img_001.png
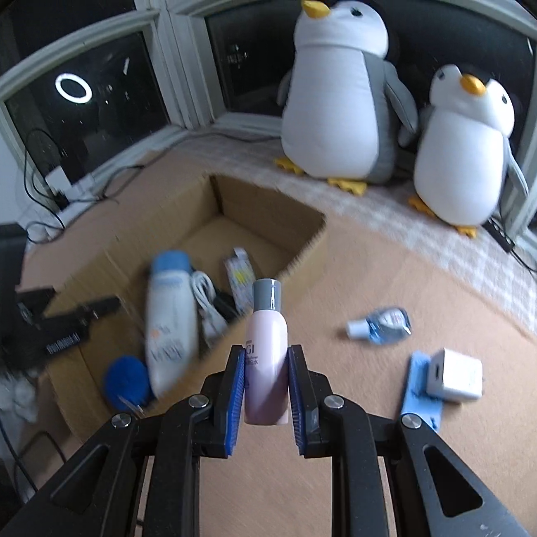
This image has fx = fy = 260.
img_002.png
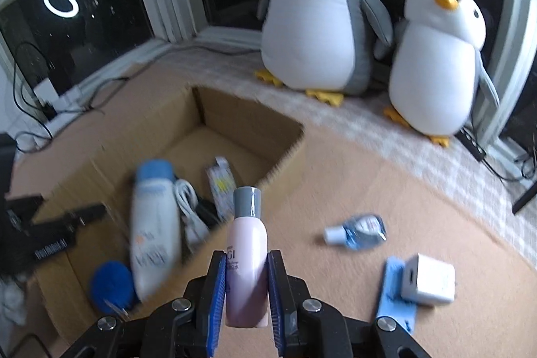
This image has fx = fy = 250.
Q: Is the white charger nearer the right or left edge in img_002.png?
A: Right.
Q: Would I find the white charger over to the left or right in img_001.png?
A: Right.
